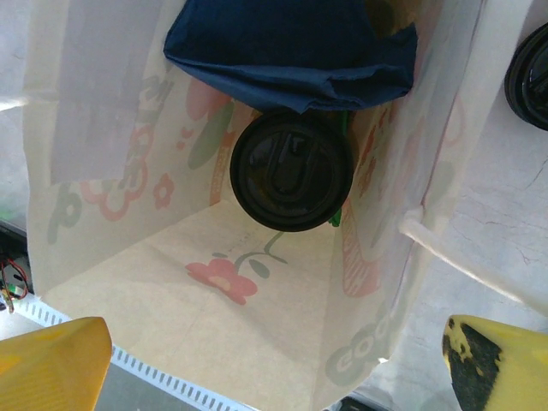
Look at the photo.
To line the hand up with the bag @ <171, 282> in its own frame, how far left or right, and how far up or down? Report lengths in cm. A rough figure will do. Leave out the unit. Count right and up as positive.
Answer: -5, -3
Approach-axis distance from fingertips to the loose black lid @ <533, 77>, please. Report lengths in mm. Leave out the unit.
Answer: 230
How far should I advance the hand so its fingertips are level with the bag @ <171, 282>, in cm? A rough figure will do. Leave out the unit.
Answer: 6
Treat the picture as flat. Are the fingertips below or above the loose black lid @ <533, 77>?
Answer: Below
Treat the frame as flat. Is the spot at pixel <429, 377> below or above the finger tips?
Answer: Below
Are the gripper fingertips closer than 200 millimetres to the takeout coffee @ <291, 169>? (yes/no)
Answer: Yes
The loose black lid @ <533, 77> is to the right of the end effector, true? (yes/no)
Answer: Yes
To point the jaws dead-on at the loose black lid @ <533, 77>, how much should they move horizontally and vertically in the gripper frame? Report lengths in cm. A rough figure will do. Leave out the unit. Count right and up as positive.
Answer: 22, 5
